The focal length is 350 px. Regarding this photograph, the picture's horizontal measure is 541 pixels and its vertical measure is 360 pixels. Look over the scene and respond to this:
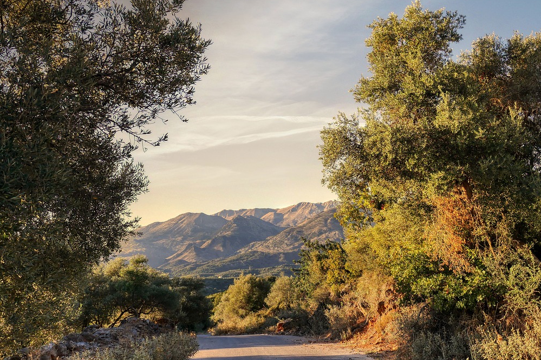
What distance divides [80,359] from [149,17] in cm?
855

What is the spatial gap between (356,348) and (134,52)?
1537 centimetres

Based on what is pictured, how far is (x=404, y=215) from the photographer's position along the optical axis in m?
13.5

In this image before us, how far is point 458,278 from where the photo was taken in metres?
12.1

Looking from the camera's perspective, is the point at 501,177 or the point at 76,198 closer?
the point at 76,198

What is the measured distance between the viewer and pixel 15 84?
228 inches

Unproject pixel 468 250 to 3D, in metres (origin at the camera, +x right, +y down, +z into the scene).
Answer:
(7.21, 2.56, 12.52)

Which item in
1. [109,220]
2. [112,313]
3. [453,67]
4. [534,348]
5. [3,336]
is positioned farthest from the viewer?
[112,313]

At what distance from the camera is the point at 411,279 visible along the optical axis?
13279 mm

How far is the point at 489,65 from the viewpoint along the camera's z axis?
16387 mm

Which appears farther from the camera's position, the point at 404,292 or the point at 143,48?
the point at 404,292

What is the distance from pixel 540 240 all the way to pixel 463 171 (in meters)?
5.30

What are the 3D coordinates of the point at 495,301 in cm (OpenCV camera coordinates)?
(777, 419, 1184)

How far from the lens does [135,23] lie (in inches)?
297

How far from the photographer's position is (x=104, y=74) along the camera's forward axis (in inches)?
294

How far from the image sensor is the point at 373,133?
1268 cm

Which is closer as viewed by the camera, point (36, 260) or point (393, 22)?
point (36, 260)

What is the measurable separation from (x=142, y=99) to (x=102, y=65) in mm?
1038

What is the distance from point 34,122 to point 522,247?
15083 mm

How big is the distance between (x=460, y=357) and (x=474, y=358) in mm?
1252

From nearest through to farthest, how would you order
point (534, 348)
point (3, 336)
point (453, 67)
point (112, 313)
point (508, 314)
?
point (3, 336), point (534, 348), point (508, 314), point (453, 67), point (112, 313)

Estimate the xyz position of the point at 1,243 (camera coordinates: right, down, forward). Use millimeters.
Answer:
(-4034, 950, 5642)

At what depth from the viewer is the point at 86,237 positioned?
355 inches
